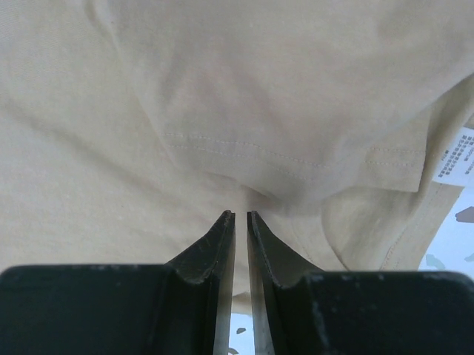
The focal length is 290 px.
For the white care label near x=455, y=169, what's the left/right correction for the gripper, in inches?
Roughly 4.6 in right for the white care label near x=455, y=169.
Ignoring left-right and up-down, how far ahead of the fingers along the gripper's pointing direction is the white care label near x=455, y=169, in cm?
Approx. 2.3 cm.
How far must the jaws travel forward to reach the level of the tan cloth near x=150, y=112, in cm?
Approximately 3.7 cm.
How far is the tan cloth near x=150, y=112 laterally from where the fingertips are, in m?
About 0.044 m left, I think.
